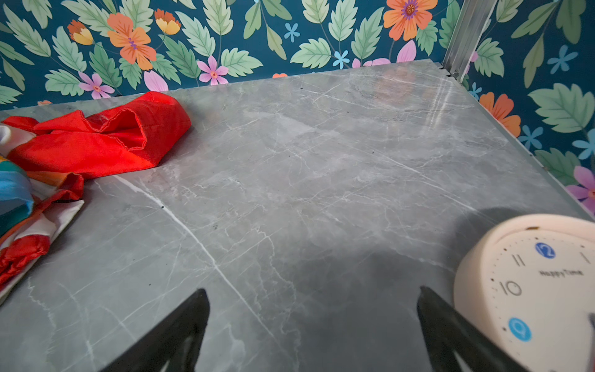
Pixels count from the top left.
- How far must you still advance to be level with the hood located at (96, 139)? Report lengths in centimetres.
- Approx. 17.6 cm
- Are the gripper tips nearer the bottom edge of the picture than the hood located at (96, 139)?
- Yes
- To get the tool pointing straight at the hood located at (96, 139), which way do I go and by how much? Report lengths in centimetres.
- Left: 24.6 cm, up: 2.1 cm
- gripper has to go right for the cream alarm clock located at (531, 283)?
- Yes
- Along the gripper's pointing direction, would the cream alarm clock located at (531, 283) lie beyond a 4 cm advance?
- No
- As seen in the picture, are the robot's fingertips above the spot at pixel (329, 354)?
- Yes
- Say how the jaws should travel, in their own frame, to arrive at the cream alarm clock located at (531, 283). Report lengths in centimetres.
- Right: 14.1 cm, down: 2.3 cm, forward: 2.8 cm
